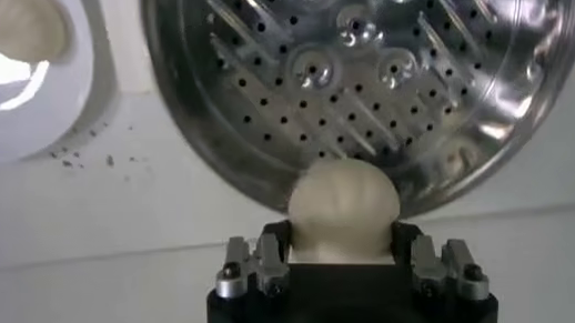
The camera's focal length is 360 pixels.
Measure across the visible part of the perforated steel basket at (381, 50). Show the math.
Actual span: about 28.8 cm
Opposite edges: (157, 76), (566, 76)
Span in the image = 566 - 157 = 409 px
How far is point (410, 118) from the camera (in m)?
0.340
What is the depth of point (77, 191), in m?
0.498
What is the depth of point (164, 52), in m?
0.239
